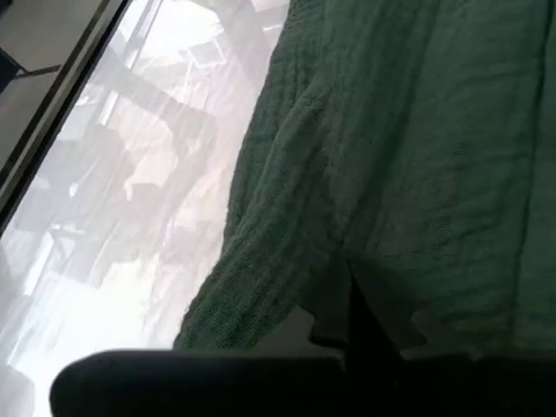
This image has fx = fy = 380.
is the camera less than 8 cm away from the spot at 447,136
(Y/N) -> N
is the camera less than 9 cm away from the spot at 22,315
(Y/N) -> N
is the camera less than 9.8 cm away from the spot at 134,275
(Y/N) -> N
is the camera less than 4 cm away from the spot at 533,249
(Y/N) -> N
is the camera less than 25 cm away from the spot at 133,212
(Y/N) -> Y
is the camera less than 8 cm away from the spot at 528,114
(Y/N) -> N
